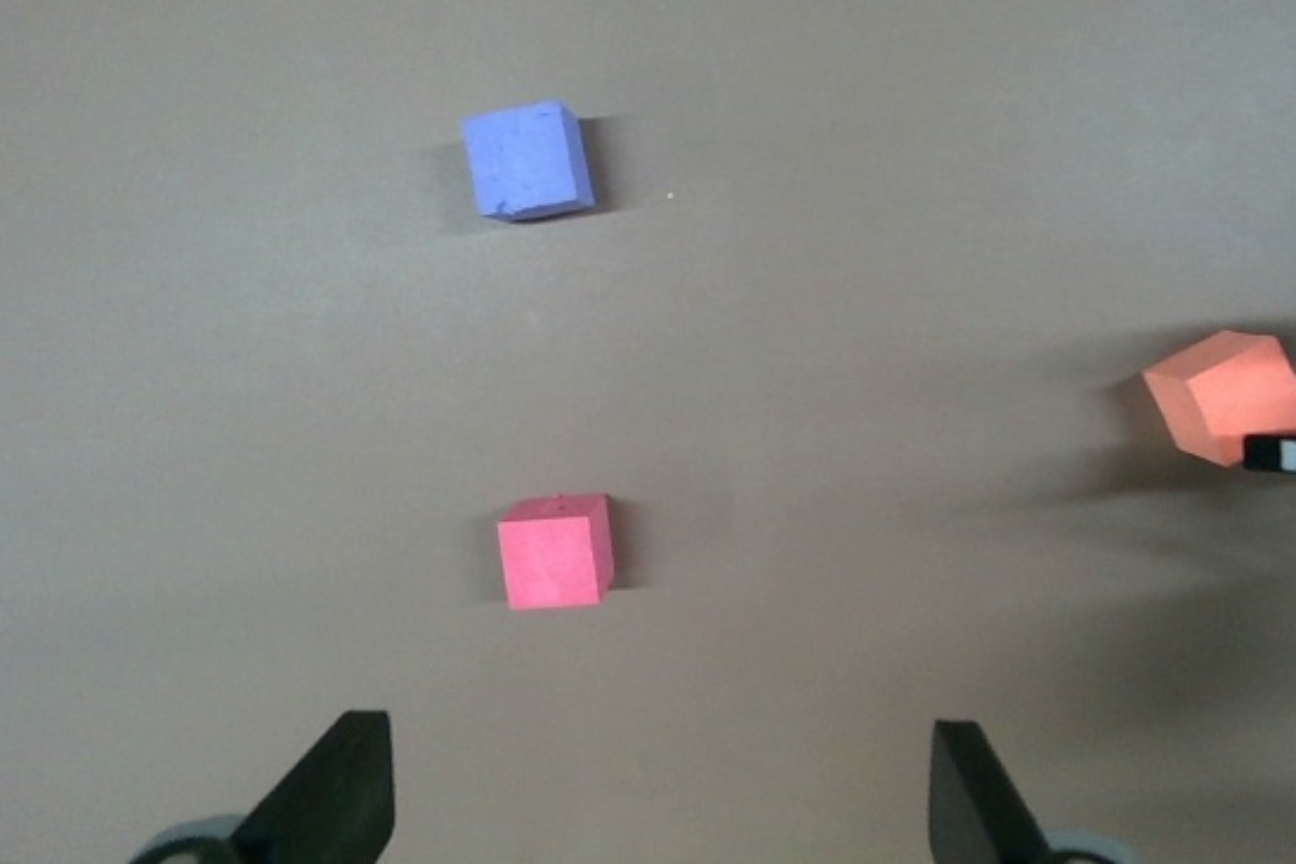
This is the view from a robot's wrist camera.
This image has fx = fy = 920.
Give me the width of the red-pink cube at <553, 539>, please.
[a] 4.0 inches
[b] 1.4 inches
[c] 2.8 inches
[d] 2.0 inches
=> c
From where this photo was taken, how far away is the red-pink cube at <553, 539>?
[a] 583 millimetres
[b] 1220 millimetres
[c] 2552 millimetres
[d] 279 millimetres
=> a
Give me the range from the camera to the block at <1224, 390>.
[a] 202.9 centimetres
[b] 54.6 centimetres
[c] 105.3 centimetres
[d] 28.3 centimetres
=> b
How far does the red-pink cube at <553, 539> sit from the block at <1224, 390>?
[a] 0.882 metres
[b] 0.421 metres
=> b
